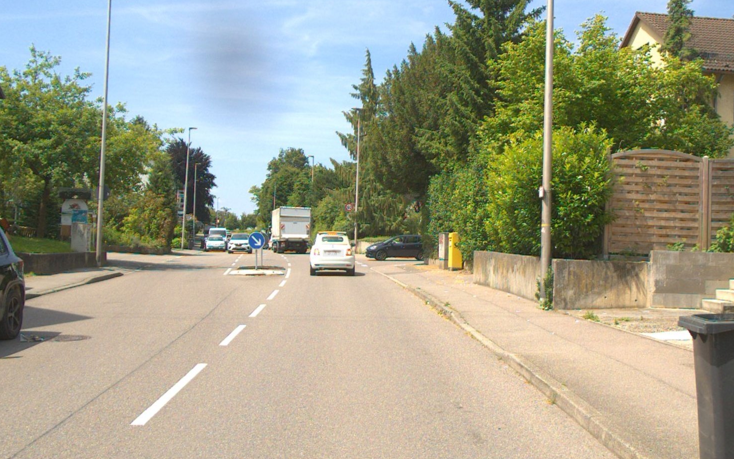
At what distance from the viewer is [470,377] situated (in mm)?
8439

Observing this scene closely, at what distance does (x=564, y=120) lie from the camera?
759 inches

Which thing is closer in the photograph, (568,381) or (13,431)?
(13,431)

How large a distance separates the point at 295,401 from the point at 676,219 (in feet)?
35.1

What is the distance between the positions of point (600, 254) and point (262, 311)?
6.66 metres

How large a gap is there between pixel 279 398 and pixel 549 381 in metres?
2.57

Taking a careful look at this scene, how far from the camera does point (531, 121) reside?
1937cm

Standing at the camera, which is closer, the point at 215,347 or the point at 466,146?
the point at 215,347

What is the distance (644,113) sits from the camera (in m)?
20.8

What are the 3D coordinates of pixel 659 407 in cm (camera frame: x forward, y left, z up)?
(641, -234, -135)

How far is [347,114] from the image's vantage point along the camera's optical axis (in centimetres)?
6450

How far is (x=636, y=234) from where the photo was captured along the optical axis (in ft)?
50.5

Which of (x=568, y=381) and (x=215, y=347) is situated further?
(x=215, y=347)

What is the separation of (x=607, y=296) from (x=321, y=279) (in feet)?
42.1

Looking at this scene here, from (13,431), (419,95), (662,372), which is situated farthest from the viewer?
(419,95)

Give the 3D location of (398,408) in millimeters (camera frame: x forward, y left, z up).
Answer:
(6950, -275, -1473)

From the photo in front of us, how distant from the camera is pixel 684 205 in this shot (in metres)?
14.8

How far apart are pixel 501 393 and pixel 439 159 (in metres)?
22.9

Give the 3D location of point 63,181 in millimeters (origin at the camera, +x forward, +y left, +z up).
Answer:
(31291, 11697, 1776)

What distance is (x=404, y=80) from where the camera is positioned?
34.0 meters

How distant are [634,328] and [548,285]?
3.24 metres

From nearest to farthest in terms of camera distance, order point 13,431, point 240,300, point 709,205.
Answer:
point 13,431, point 709,205, point 240,300

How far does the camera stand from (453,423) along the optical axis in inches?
250
